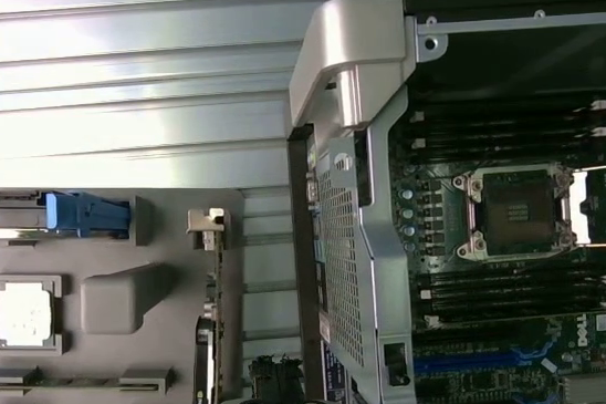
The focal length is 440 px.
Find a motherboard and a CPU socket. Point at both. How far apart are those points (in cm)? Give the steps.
Motherboard: pixel (499, 180), depth: about 34.5 cm
CPU socket: pixel (515, 205), depth: about 34.5 cm
Offset in the image plane: about 2.4 cm
Depth offset = 34.5 - 34.5 = 0.0 cm
Straight-line distance = sqrt(offset in the image plane^2 + depth offset^2) = sqrt(2.4^2 + 0.0^2) = 2.4 cm
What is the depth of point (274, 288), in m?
0.366
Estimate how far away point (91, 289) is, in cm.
21.9
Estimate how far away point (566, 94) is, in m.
0.341
